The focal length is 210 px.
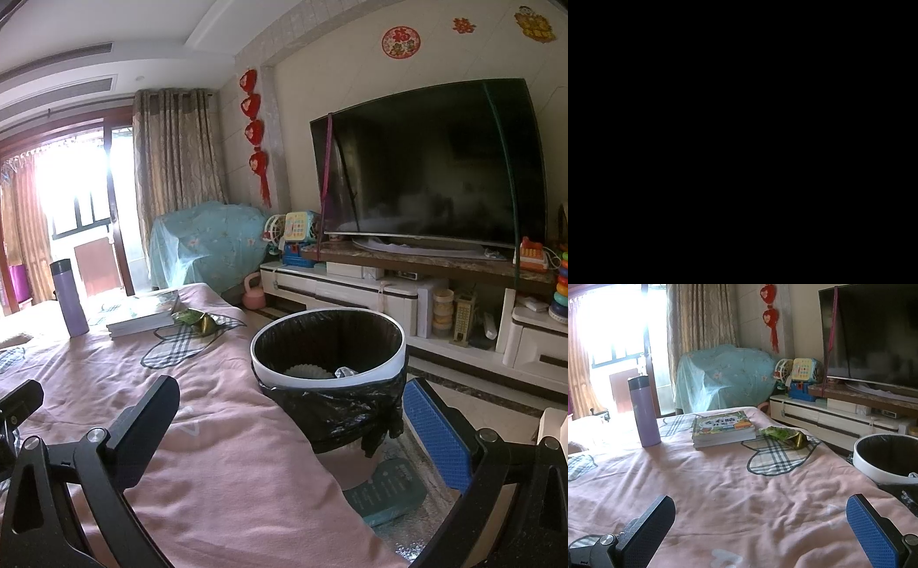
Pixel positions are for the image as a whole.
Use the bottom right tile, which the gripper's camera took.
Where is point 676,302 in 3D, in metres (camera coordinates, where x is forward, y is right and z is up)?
(2.116, -0.826, 1.488)

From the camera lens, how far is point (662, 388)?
8.092ft

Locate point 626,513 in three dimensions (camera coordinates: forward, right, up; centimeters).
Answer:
(27.6, -19.0, -13.6)

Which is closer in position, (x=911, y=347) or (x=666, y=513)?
(x=666, y=513)

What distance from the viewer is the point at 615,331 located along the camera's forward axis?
115.49 inches

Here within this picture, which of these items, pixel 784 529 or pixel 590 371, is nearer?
pixel 784 529

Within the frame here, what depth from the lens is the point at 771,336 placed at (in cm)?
200.7

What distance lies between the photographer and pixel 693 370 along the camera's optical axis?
2.088 metres

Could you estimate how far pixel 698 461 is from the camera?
433 millimetres

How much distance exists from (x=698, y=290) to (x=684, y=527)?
274.0cm

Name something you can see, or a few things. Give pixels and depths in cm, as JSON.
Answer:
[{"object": "purple flask", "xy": [644, 412], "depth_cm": 52.6}, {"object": "pink cloth", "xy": [735, 484], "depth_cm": 34.1}, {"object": "green wrapper", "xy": [785, 437], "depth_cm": 46.0}, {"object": "books", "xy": [723, 429], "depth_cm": 52.9}]

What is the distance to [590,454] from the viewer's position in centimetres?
51.5

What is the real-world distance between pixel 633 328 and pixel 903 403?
3.951 m

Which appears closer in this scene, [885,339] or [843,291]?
[885,339]

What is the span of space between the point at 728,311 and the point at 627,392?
219.0 cm

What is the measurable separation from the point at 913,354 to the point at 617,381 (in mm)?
3933

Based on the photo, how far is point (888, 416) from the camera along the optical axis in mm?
1061

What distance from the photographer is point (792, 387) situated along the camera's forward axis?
171.6 cm
